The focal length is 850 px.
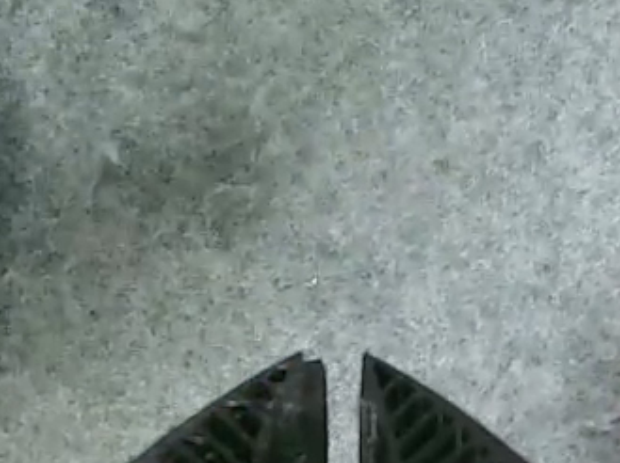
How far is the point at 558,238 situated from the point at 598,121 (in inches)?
1.49

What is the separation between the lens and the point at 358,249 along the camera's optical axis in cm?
26.1

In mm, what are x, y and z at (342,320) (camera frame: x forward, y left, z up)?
(264, -10, -28)

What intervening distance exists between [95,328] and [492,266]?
122 millimetres

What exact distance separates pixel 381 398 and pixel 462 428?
0.63 inches

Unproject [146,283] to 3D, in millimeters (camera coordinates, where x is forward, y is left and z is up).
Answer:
(259, 49, -16)

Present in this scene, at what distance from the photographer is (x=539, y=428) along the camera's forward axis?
273 mm

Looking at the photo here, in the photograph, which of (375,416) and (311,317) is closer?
(375,416)

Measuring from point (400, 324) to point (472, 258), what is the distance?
30mm

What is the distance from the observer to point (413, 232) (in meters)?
0.26

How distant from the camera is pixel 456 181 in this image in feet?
0.85

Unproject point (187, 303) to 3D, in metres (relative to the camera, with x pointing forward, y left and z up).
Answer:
(0.261, 0.037, -0.022)

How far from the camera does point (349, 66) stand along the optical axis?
0.829 ft

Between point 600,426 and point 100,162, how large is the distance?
17.8 centimetres

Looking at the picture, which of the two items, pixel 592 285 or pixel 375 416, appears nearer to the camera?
pixel 375 416

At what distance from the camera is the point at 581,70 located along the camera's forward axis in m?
0.26

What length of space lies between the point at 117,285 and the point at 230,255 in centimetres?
3.4

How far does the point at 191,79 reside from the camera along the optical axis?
0.824 ft

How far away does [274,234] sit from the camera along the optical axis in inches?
10.19

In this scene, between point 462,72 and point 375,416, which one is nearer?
point 375,416

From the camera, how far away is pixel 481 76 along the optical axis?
0.26m
